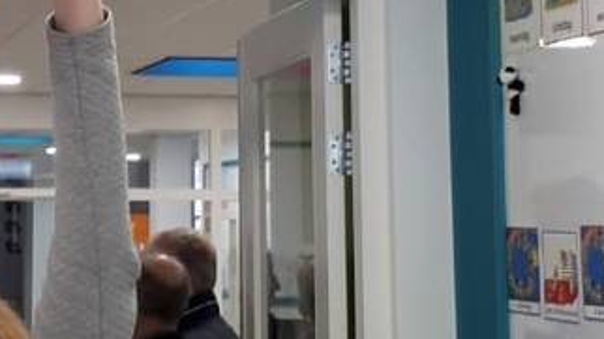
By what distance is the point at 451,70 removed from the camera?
2829mm

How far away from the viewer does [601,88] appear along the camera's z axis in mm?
2300

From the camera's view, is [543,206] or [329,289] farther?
[329,289]

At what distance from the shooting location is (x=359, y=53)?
285cm

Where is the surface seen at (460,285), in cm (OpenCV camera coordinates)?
(32, 24, 279)

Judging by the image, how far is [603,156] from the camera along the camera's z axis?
2298 millimetres

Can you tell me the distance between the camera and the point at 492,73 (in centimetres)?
263

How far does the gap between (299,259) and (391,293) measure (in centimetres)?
36

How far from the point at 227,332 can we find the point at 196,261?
1.08 feet

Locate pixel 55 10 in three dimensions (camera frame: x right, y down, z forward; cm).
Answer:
(-21, -13, 111)

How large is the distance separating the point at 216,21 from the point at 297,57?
3.30 meters

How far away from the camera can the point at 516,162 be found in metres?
2.56

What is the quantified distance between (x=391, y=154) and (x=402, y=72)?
0.57ft

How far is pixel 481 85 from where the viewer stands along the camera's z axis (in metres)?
2.70

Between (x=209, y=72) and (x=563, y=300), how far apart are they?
19.8ft

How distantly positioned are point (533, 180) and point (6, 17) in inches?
161

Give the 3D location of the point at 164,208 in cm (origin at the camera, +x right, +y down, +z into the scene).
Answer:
(-100, 29, 969)

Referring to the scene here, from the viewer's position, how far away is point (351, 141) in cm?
289

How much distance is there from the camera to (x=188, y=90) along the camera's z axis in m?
9.15

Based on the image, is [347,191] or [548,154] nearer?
[548,154]
